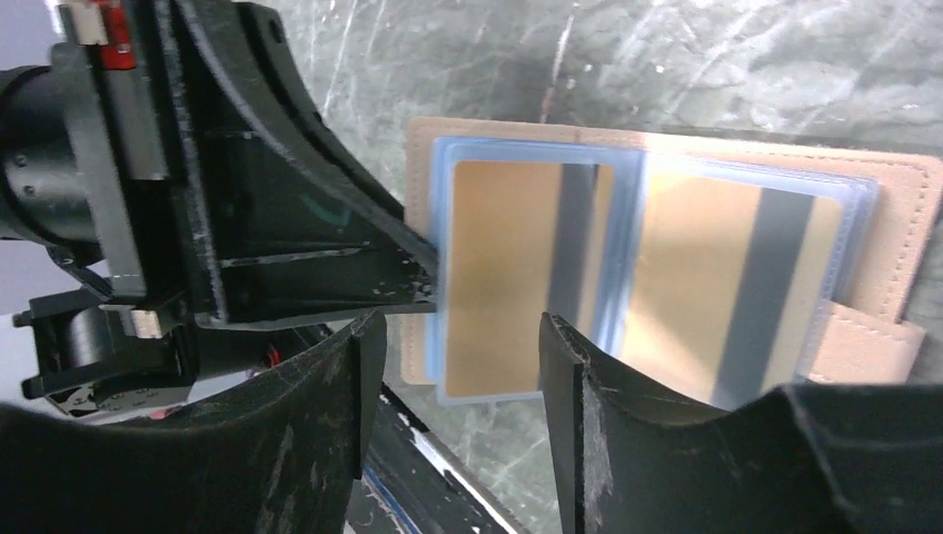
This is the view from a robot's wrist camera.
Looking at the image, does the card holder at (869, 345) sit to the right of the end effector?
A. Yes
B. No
A
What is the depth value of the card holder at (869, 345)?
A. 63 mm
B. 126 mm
B
